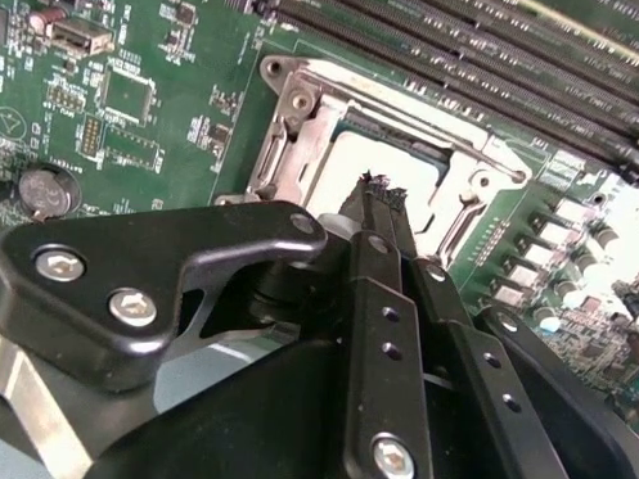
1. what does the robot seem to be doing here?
working at a cpu socket
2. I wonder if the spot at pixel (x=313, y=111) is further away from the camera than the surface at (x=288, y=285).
yep
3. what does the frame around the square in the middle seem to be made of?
it looks like it's made of shiny silver metal.
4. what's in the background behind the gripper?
a green circuit board
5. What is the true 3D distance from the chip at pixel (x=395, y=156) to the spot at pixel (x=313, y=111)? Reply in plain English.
Looks like 32 mm.
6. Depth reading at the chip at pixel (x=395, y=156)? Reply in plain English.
Estimated at 174 mm.
